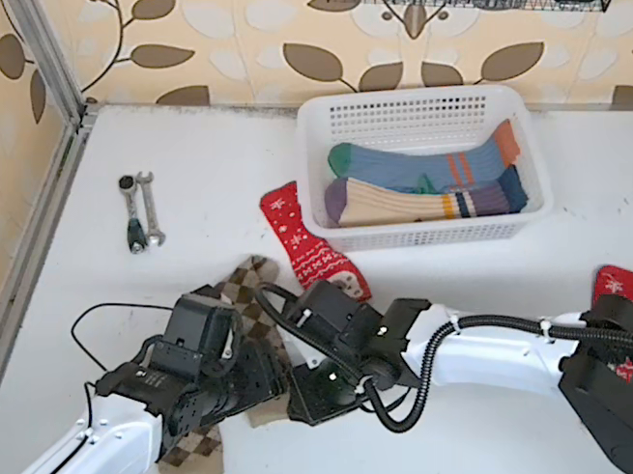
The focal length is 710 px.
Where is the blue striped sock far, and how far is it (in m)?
(500, 149), 1.095 m
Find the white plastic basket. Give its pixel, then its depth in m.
(378, 168), 1.129 m
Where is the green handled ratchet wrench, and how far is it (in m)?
(138, 239), 1.043 m
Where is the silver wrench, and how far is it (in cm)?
(144, 181), 113.3 cm
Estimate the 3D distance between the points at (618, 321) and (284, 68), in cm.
79.6
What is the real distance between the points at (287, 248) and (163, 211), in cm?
20.6
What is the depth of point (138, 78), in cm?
121.6
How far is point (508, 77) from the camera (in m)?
1.209
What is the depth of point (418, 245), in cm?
102.2
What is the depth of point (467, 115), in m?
1.140
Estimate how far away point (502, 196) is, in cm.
107.3
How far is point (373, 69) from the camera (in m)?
1.206
